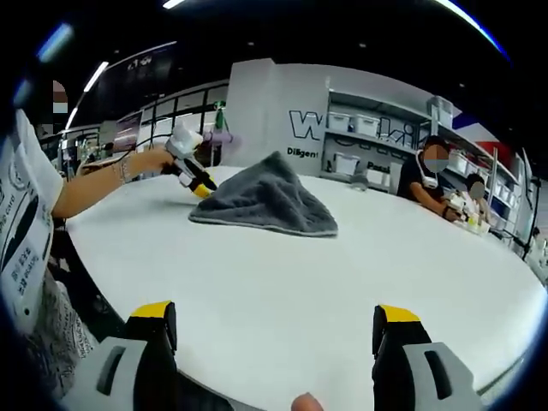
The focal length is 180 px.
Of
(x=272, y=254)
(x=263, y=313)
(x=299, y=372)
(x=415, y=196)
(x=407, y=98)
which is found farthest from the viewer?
(x=407, y=98)

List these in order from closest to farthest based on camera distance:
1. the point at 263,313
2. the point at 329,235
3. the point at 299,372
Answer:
the point at 299,372 → the point at 263,313 → the point at 329,235

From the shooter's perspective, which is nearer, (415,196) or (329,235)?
(329,235)

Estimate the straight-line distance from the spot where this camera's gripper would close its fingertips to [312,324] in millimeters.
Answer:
45

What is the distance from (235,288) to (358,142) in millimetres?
2671

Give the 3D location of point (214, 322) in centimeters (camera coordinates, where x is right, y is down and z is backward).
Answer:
(-5.3, 8.9, -13.2)

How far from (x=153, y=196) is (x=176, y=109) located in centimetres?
453.0

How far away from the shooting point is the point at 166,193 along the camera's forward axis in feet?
1.60

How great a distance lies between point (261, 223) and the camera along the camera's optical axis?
328 mm

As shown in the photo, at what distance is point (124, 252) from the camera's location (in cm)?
19.4

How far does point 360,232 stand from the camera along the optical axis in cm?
33.1

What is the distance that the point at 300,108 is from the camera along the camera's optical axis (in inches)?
93.43

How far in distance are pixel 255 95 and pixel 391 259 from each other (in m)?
3.06

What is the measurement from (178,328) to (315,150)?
9.041 feet

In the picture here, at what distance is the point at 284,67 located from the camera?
2.15 metres

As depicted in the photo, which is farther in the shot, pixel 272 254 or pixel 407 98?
pixel 407 98

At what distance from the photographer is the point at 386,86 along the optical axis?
1772 mm

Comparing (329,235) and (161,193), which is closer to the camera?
(329,235)

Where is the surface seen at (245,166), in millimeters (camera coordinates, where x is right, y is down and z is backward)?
(-485, -863, -2806)

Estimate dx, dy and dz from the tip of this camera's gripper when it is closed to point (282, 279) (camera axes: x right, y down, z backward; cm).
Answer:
(-0.4, 1.1, -6.5)

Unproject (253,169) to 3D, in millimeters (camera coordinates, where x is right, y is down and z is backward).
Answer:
(-55, -131, -452)

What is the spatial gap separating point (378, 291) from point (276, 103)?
294.7 cm

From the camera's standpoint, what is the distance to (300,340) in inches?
4.86

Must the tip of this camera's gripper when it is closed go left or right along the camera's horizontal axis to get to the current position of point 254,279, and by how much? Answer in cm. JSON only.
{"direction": "left", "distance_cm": 3.4}

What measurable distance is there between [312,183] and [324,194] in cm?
22.9

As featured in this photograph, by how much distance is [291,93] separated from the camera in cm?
231.0

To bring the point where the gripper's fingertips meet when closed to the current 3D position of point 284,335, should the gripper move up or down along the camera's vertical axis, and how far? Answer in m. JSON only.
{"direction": "down", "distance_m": 0.041}
